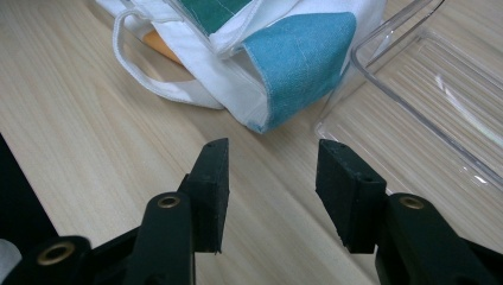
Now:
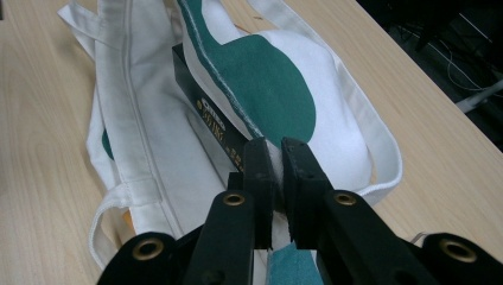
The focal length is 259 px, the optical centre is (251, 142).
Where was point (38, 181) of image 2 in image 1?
[54, 39]
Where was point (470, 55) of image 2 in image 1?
out of view
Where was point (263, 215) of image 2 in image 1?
on the gripper
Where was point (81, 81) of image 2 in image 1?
out of view
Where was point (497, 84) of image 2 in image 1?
out of view
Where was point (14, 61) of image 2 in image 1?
out of view
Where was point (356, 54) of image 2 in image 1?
out of view
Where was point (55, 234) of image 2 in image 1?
[83, 78]
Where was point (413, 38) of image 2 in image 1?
out of view
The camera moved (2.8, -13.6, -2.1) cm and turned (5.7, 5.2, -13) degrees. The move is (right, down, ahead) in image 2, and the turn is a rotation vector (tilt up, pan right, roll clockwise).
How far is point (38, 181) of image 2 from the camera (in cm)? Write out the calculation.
Match in image 1: (54, 39)
Lens distortion: small
Corrected for the turn = (54, 39) rotated by (-5.7, -5.2, 13) degrees = (51, 17)
Disparity in y = 17 - 181 = -164 px
Pixels from centre = 17 - 142 = -125 px
Depth = (focal length * move down - pixels from centre * move ahead) / disparity = (259 * (-13.6) - (-125) * (-2.1)) / (-164) = (-3522.4 - 262.5) / (-164) = -3784.9 / (-164) = 23.1 cm
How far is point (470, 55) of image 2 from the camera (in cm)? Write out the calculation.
Match in image 1: out of view, so can't triangulate
Estimated depth ≈ 165.0 cm
